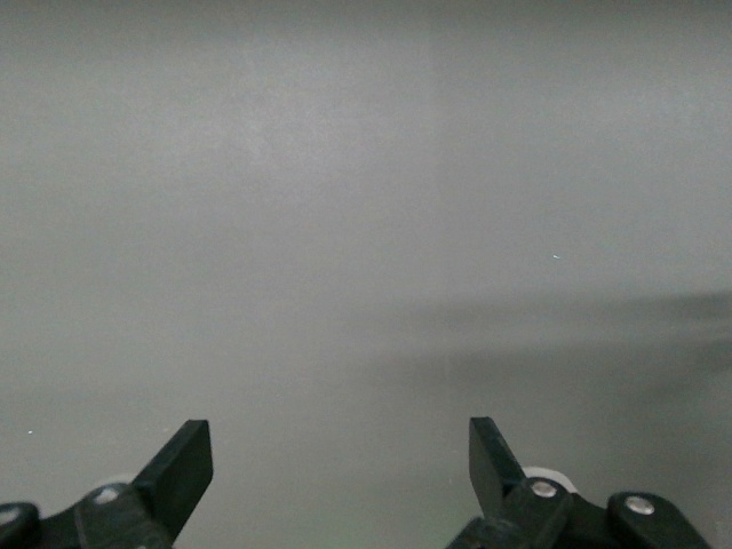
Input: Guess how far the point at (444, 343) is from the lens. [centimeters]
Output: 55.6
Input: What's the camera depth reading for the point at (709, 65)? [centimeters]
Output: 49.1
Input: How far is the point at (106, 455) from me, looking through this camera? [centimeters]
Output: 59.9
